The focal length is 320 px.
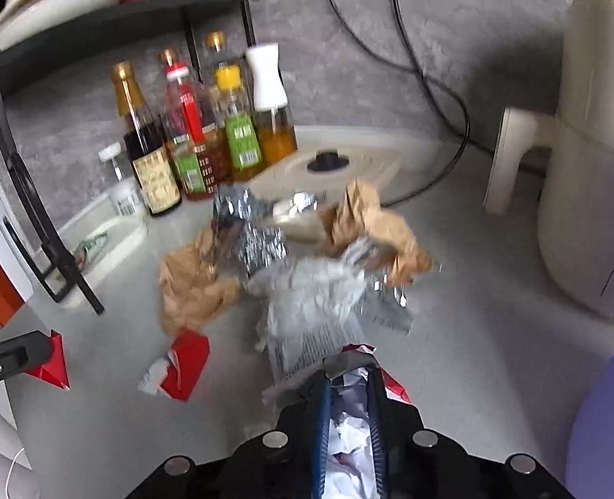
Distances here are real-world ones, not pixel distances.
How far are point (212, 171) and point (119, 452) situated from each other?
391 millimetres

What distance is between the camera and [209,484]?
0.064 meters

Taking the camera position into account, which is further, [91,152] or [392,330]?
[91,152]

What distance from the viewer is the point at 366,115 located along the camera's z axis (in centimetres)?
45.6

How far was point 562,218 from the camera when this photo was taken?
0.657ft

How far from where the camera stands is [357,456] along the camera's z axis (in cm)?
10.6

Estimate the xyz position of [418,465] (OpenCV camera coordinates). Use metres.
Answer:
(0.027, 0.054, 0.065)

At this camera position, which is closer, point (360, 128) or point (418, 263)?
point (418, 263)

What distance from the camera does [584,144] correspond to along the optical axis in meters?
0.155

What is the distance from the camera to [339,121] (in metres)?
0.485

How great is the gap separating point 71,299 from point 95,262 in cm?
6.1

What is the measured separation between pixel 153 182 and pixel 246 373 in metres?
0.349

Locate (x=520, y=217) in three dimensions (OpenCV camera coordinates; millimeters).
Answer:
(237, -44, 307)

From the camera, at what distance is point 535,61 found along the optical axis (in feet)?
0.886

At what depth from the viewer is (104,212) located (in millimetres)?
478

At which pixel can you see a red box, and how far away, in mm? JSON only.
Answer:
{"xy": [186, 365], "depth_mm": 212}

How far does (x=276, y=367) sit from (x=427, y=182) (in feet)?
1.041

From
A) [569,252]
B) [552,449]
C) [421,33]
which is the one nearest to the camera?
[552,449]
